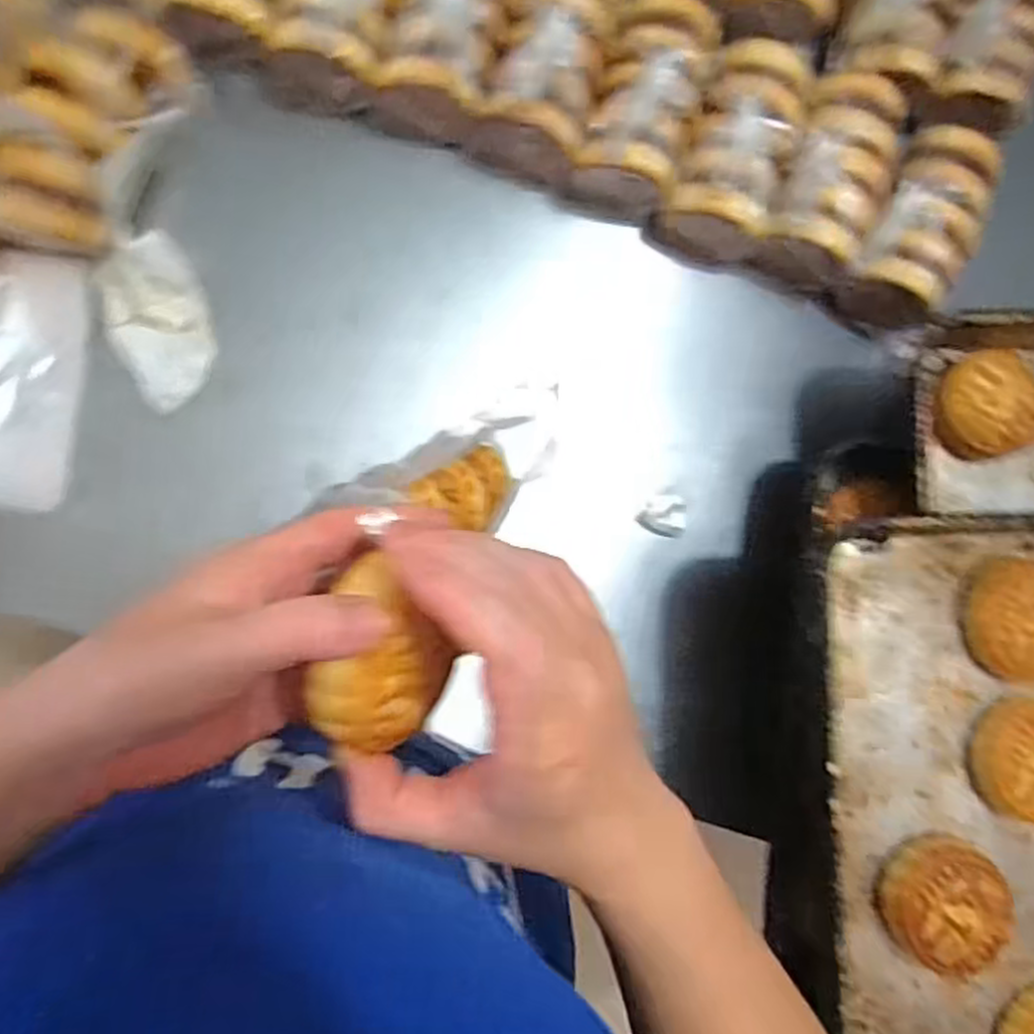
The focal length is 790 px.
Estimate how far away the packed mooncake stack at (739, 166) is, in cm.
61.8
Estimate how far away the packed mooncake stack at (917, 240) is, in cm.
63.7
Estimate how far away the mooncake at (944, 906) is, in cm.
49.1
